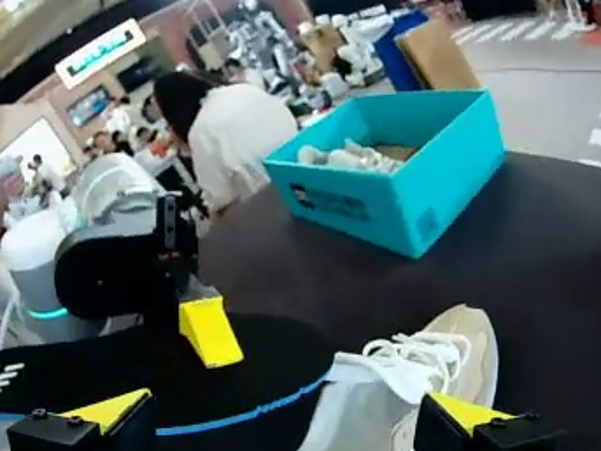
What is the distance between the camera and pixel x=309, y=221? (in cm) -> 75.0 centimetres.
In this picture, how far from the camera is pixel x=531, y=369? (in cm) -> 30.4 centimetres.
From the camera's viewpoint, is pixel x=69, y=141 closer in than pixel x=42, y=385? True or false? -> False.
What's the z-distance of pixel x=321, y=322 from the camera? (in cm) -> 50.5 centimetres.
